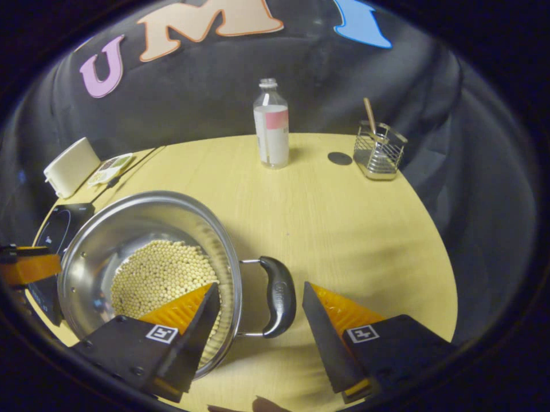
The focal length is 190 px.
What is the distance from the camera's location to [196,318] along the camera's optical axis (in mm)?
82

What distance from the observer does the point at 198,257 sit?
0.705 feet

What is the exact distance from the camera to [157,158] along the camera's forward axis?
44.6cm

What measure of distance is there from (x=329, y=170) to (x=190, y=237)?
28.4cm

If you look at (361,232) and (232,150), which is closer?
(361,232)

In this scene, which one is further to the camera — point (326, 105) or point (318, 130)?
point (318, 130)

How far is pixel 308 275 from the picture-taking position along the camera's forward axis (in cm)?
20.6

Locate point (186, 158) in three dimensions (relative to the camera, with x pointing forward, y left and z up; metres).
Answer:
(0.422, 0.226, 0.140)

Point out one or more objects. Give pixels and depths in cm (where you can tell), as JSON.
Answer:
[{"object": "wire holder", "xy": [378, 150]}, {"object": "plastic bottle", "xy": [271, 123], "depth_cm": 28.2}, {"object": "pot", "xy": [142, 223], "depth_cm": 21.2}, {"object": "cooktop", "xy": [59, 226]}]

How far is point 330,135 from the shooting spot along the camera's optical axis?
464 millimetres

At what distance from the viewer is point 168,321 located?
7.1cm

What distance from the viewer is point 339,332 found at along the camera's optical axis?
0.231ft

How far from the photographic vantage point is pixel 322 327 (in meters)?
0.087

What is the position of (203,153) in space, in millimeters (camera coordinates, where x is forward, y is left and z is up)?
(434, 185, 158)

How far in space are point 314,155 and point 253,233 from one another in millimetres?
248

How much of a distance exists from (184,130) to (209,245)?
0.460m

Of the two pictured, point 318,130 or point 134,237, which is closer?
point 134,237

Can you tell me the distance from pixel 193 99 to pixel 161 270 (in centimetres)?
47.1
